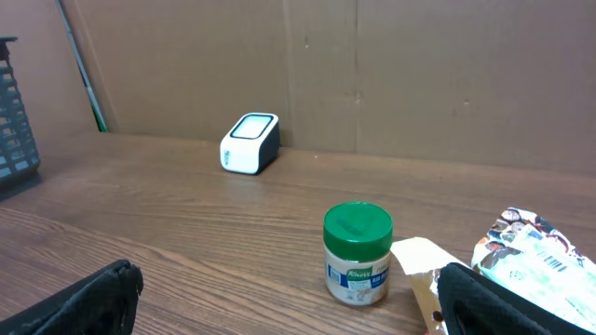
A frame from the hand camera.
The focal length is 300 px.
**Hey, is the green lid within 9 cm of your fingertips right now? True or false?**
false

